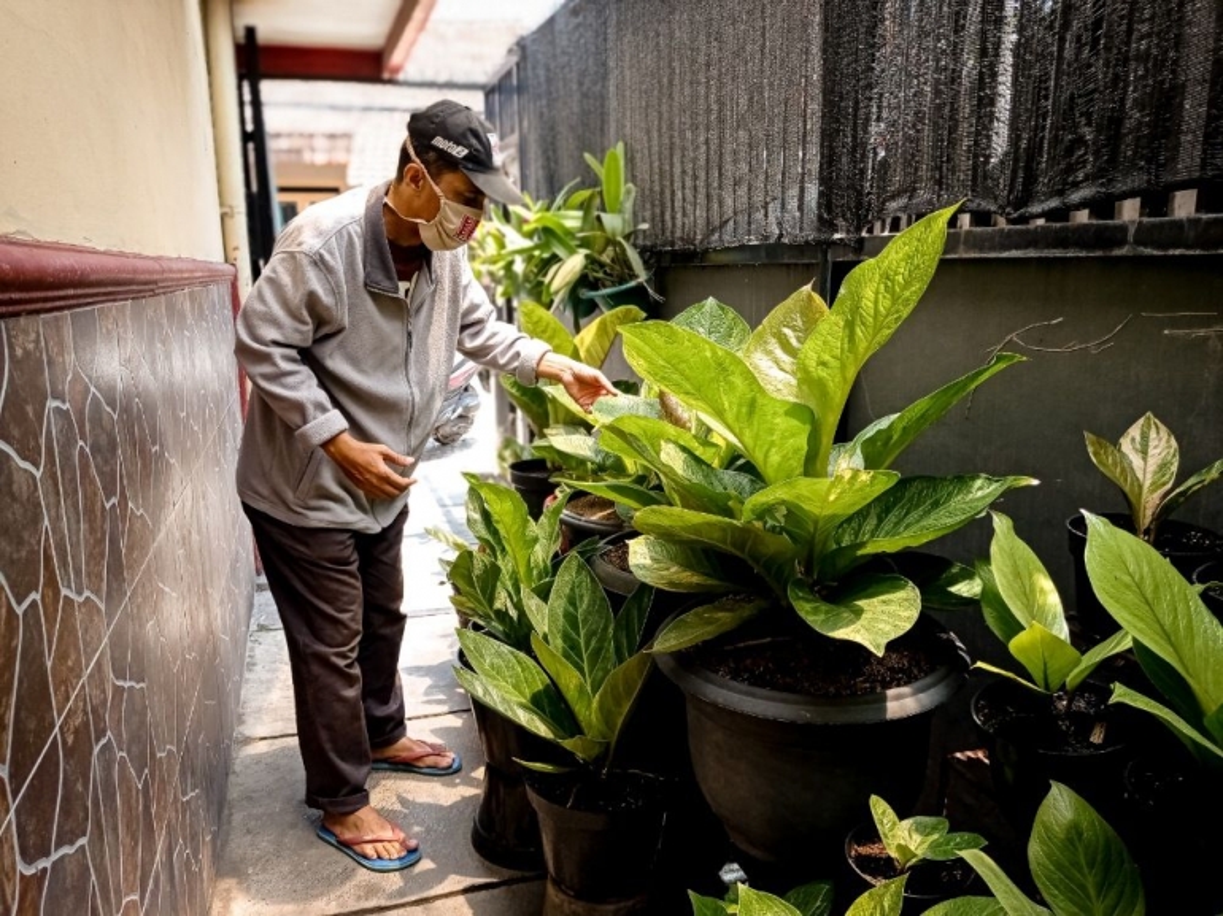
From the viewpoint of this photo, the blue flip flop seen at (362, 859) is 2.72 m away.
The estimated depth of the black baseball cap seen at (464, 146) from the camera is 2.55 m.
The camera sees the dark brown trousers seen at (339, 648) at a depth of 2.72 m.
Going straight from the face mask seen at (445, 219) to the black baseball cap seen at (464, 146) covers 0.16 m.
